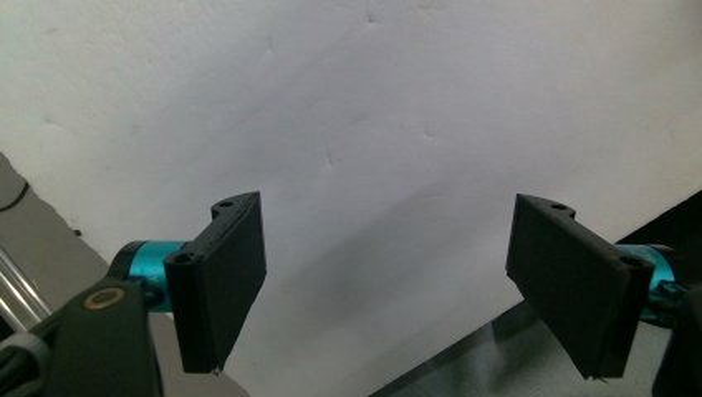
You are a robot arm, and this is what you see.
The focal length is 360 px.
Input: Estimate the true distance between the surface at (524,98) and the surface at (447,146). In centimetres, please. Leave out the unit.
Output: 3.3
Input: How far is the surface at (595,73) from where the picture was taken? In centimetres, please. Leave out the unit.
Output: 13.3
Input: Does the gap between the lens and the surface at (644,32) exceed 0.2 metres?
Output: nope
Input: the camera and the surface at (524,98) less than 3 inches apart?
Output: nope
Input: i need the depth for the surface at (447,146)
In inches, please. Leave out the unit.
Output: 5.5
